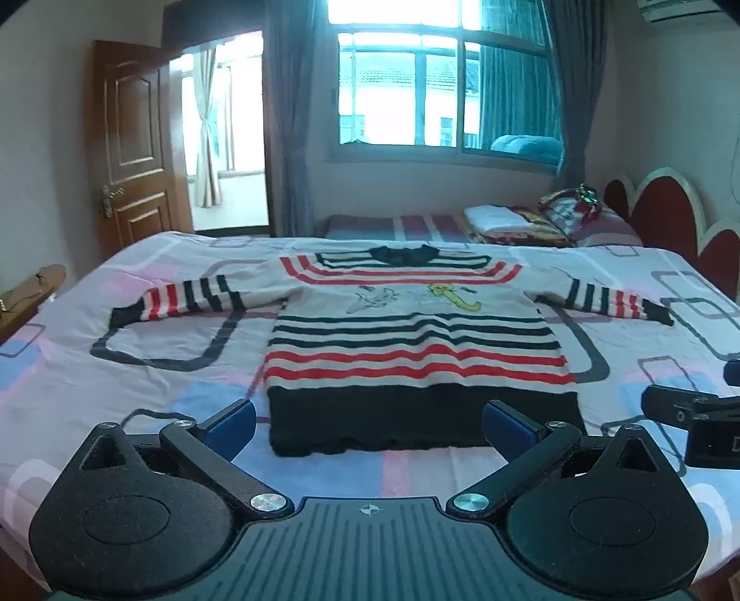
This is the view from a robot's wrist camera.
The striped sweater @ x=416, y=351 sits 0.46 m from the camera.
In camera coordinates, the pink patterned bedsheet @ x=138, y=388 has a depth of 0.38 m.
Between point x=79, y=269 and the pink patterned bedsheet @ x=138, y=388, the distance is 1.79 m.
The distance between the lens and point x=400, y=120 is 2.07 m.
The depth of point x=79, y=269 is 1.45 m.
Looking through the camera, point x=412, y=112 is about 2.04 m away.
The camera depth at point x=566, y=332 is 0.52 m.
In this image, the depth of point x=443, y=105 is roughly 2.01 m.
